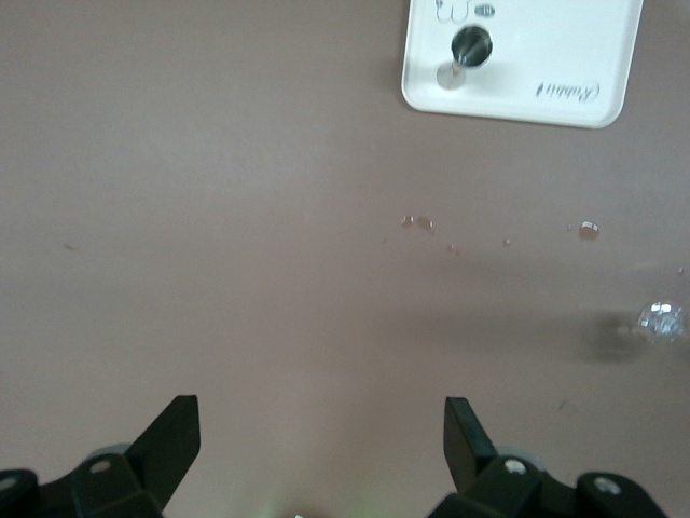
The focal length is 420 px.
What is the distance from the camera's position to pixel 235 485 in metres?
0.69

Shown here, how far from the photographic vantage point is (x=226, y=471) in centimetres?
68.6

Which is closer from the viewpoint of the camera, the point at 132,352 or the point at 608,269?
the point at 608,269

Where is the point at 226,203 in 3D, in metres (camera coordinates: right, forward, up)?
(-0.180, 0.620, 0.090)

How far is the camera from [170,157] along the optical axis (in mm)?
612

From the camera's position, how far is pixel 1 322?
0.66m

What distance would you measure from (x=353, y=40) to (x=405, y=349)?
0.46 meters

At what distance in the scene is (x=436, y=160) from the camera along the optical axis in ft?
1.97

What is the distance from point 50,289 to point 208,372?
279mm

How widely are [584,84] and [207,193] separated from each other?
0.56m

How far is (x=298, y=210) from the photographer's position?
61.9 cm

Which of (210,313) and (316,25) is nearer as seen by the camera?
(316,25)

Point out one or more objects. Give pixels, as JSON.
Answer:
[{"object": "glass", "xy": [660, 319]}]

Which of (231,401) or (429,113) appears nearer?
(429,113)

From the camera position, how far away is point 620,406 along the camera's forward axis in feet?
2.13

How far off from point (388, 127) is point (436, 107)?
0.235ft

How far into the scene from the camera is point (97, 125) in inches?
23.96

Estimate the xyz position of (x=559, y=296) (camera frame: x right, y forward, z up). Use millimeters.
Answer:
(317, 626, -49)
